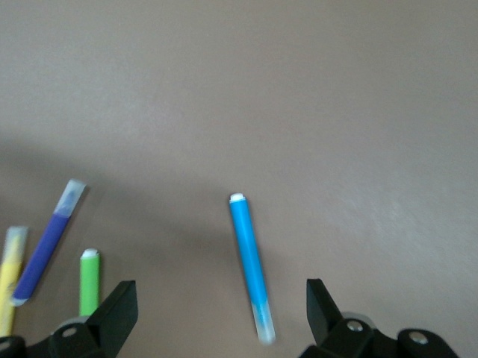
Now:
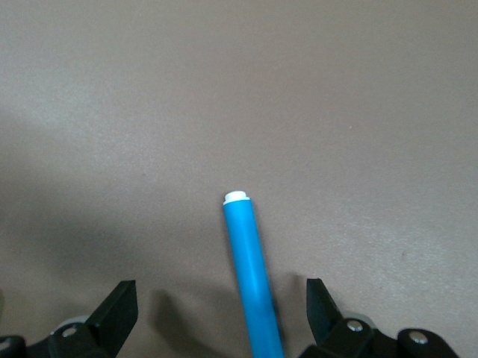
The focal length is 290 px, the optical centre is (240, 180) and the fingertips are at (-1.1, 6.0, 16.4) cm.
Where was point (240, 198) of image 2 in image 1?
[240, 199]
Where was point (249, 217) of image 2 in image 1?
[247, 216]
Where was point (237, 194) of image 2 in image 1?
[238, 196]
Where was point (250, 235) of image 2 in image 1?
[248, 233]
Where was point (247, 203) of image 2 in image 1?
[245, 204]
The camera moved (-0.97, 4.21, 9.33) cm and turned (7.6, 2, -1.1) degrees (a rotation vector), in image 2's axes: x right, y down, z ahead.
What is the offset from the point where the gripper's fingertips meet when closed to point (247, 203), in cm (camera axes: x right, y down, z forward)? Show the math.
Same point in image 1: (245, 204)
Lens distortion: small
Corrected for the turn = (245, 204) rotated by (-7.6, -2, 1.1) degrees = (234, 243)
Shift in y = 243 − 203 = 40 px
Pixels from centre = 243 − 180 = 63 px
Depth = (focal length × move down − pixels from centre × move ahead) / shift = (290 × 4.21 − 63 × 9.33) / 40 = (1220.9 − 587.79) / 40 = 633.11 / 40 = 15.8 cm
Right of the camera = (x − centre x) × depth / focal length = (247 − 240) × 15.8 / 290 = 0.4 cm
Down from the camera = (y − centre y) × depth / focal length = (203 − 180) × 15.8 / 290 = 1.3 cm
From the fingertips = (right, down, depth) − fingertips = (0.4, 1.3, 15.8) − (-1.1, 6.0, 16.4) = (1.5, -4.7, -0.6) cm
Between the fingers? no
